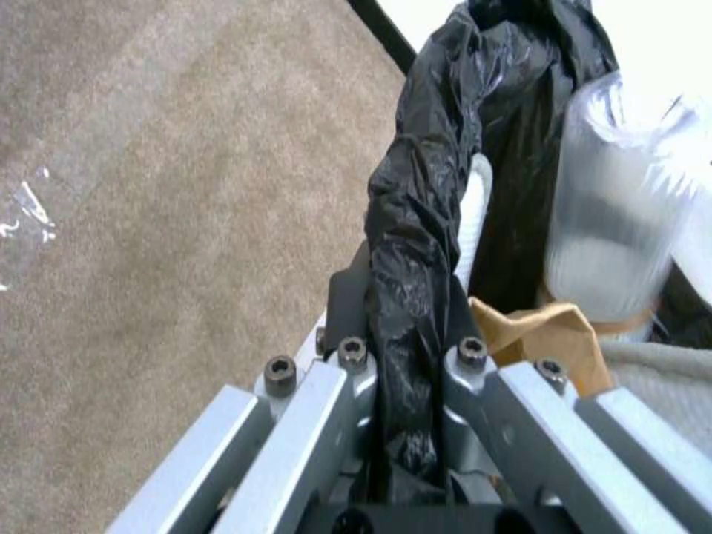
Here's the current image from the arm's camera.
- direct distance the crinkled black bag at (416,245)–the surface at (171,141): 50.7cm.
- the crinkled black bag at (416,245)/the surface at (171,141) closer to camera: The crinkled black bag at (416,245).
- the surface at (339,420) camera range: 8.2cm.
- distance camera to the surface at (179,263): 47.4cm.
- nearest pick (the surface at (331,168), the surface at (410,96)): The surface at (410,96).
- the surface at (108,276) depth estimate: 42.2cm.
